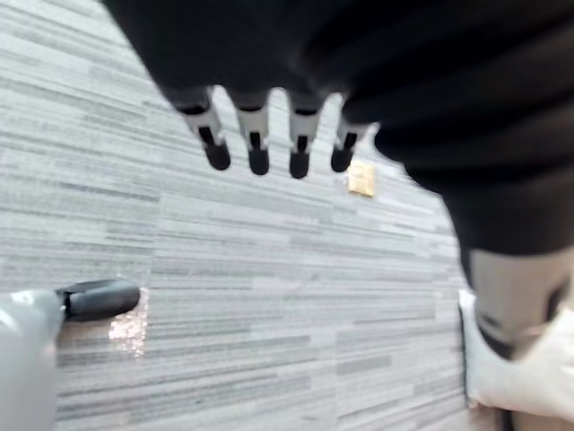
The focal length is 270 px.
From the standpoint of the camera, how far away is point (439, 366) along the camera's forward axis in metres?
0.961

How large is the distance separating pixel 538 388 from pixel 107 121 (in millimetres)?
1451

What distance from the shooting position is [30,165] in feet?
1.606

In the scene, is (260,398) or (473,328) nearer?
(260,398)

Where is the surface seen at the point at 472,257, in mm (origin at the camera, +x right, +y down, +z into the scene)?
(116, 21, 173)

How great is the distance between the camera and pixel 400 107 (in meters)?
0.076

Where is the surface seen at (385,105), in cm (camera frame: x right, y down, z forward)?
(2.6, -3.4, 7.6)

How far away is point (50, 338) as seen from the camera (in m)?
0.355

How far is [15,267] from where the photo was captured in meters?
0.457

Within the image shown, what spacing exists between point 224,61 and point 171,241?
22.77 inches

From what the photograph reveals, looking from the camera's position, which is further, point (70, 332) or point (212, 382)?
point (212, 382)

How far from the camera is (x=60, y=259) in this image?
491 mm

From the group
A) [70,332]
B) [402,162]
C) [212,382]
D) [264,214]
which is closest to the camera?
[402,162]

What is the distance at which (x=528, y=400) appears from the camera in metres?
0.886

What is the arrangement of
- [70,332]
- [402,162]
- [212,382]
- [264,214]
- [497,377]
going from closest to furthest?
1. [402,162]
2. [70,332]
3. [212,382]
4. [264,214]
5. [497,377]

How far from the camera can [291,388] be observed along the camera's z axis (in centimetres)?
67.4

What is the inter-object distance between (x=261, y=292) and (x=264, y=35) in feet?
2.116

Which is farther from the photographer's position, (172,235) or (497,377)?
(497,377)

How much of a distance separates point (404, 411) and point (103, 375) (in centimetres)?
84.3

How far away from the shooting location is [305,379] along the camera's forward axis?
0.696 m

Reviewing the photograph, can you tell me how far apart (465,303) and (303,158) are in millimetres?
1115

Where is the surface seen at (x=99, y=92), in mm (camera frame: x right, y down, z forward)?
(-408, -276, 565)

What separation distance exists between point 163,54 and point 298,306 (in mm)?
702
